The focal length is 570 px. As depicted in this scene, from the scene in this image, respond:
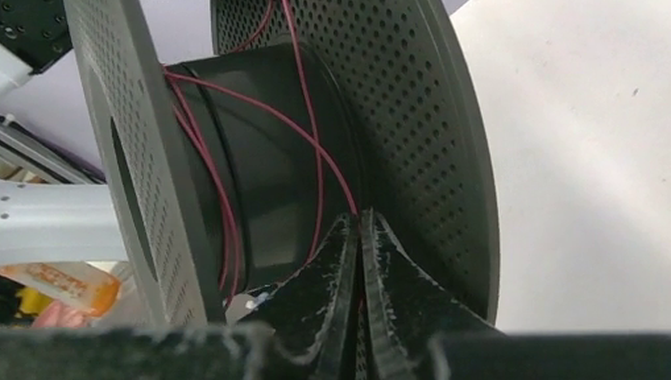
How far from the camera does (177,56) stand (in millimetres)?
731

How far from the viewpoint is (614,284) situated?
35.8cm

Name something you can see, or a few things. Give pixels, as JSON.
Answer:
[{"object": "thin red cable", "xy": [298, 57]}]

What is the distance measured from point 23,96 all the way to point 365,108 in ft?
2.302

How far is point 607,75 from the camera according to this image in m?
0.453

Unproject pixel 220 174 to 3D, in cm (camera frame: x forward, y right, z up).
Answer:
(16.0, -3.2, 0.4)

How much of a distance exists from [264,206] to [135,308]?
2.347 feet

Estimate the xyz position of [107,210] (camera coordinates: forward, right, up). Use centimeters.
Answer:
(48.0, -18.7, -1.6)

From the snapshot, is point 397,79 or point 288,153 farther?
point 288,153

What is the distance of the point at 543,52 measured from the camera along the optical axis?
1.716ft

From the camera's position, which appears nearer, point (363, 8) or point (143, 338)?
point (143, 338)

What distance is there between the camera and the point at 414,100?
0.143 meters

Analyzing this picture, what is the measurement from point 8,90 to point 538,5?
1.578 ft

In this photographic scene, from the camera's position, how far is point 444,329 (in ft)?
0.250

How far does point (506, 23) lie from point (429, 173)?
19.53 inches

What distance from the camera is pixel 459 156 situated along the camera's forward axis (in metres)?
0.134

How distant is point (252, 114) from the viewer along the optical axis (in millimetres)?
169

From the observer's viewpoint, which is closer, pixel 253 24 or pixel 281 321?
pixel 281 321
